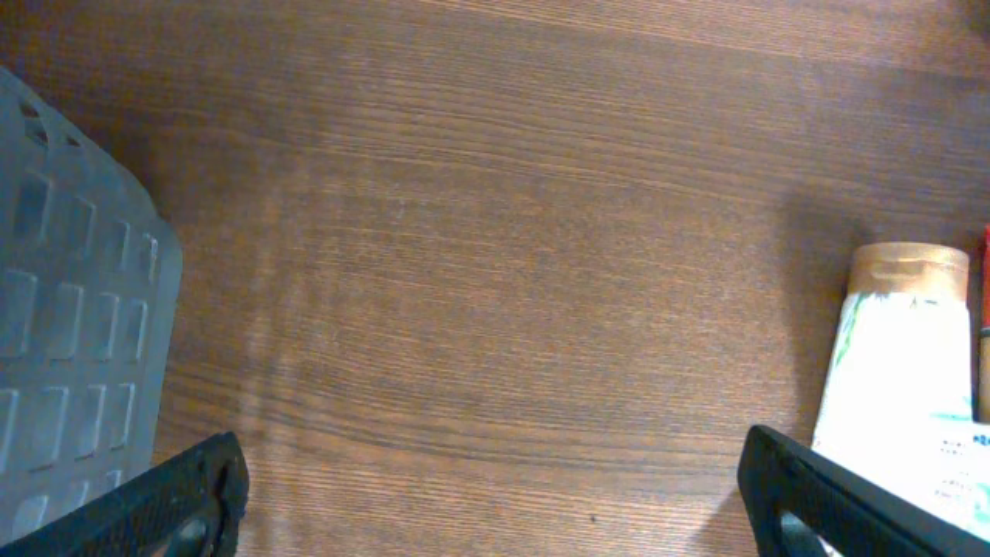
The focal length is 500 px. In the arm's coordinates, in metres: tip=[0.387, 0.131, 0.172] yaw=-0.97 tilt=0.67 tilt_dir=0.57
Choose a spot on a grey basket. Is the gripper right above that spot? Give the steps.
Grey basket: pixel (90, 256)
Going straight down, the gripper lands at: (487, 412)
Error right in the picture: about -0.161 m
Error up in the picture: about 0.063 m
Picture right, in the arm's axes = (cos(yaw), sin(yaw)) = (cos(-0.97), sin(-0.97)) = (0.565, -0.825)
Picture up, in the arm's axes = (-sin(yaw), cos(yaw)) = (0.825, 0.565)
Move = error right * picture right + error up * picture up = -0.161 * (0.565, -0.825) + 0.063 * (0.825, 0.565) = (-0.039, 0.168) m
Target = tip + move = (0.387, 0.131) + (-0.039, 0.168) = (0.348, 0.299) m
Length of the move = sqrt((-0.039)^2 + 0.168^2) = 0.172 m
Lined up (within 0.02 m)? 0.172 >= 0.02, so no
